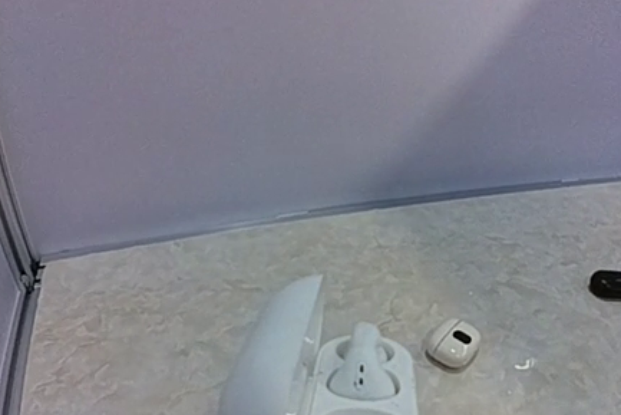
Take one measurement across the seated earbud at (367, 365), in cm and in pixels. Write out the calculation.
Physical size: about 1.1 cm
Opposite edges: (343, 353), (389, 376)
Size in the image = sqrt((389 - 343)^2 + (376 - 353)^2) = 51 px
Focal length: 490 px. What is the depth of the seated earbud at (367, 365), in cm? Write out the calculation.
Distance from the camera = focal length * physical size / size in the image = 490 * 1.1 / 51 = 10.6 cm
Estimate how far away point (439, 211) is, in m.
0.69
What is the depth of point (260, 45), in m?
0.53
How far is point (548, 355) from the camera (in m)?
0.47
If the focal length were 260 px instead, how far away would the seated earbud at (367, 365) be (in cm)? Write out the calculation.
Distance from the camera = focal length * physical size / size in the image = 260 * 1.1 / 51 = 5.6 cm
